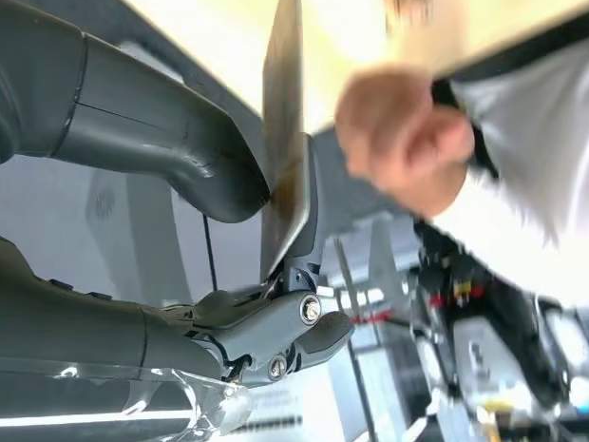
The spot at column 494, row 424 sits 1.64 metres from the camera.
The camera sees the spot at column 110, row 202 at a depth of 1.20 metres.
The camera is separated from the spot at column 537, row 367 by 1.58 metres.
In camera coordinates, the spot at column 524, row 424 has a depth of 1.61 metres.
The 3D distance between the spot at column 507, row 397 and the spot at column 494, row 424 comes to 0.14 metres.
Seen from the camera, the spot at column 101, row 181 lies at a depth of 1.24 metres.
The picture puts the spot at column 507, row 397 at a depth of 1.58 metres.
